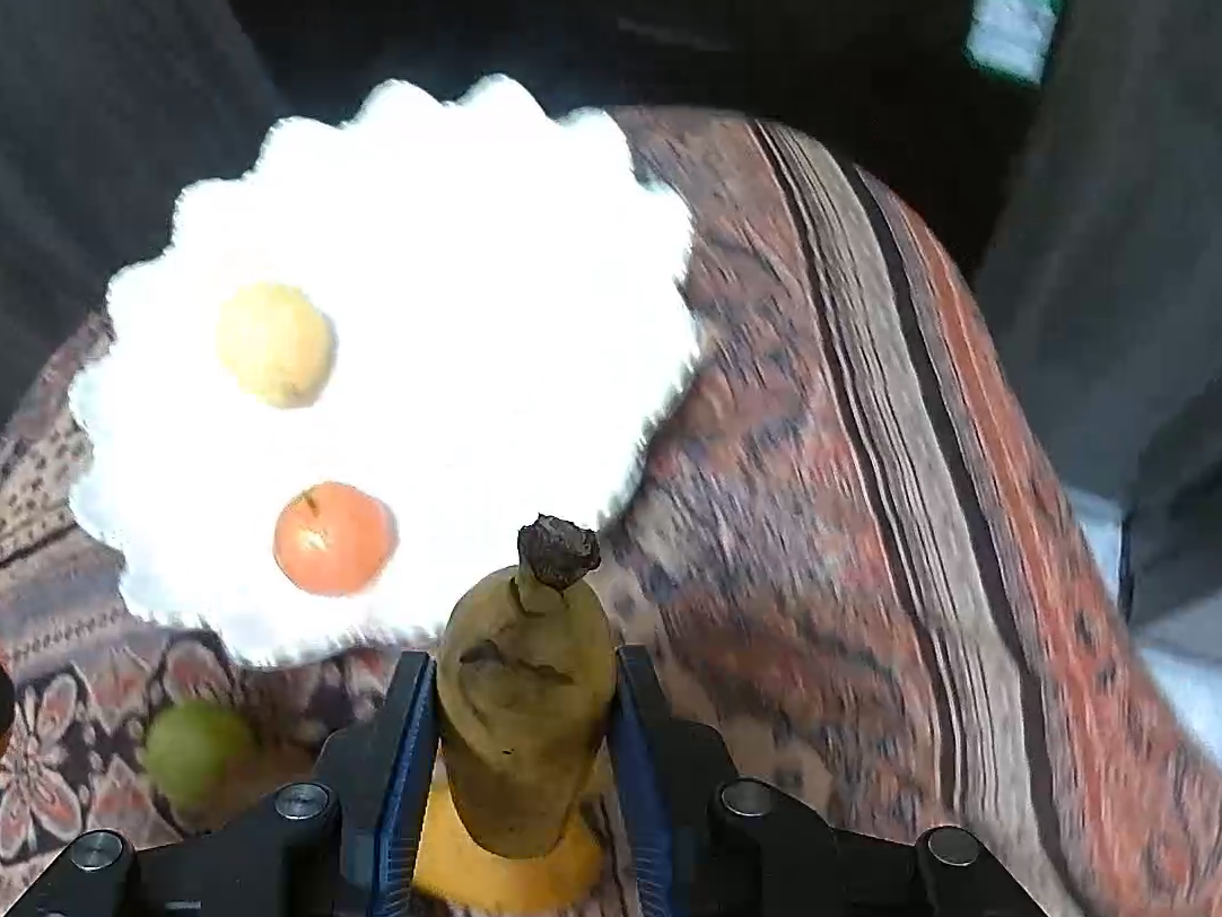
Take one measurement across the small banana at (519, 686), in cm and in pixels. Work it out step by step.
Physical size: about 2.6 cm
Endpoints: (437, 686), (613, 686)
Size in the image = 613 - 437 = 176 px
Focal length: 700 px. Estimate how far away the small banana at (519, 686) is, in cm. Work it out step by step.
Depth = focal length * physical size / size in the image = 700 * 2.6 / 176 = 10.3 cm
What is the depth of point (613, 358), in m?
0.26
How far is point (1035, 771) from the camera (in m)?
0.19
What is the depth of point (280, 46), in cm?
47.6
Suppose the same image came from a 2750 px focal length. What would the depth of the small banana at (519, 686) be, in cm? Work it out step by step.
Depth = focal length * physical size / size in the image = 2750 * 2.6 / 176 = 40.6 cm
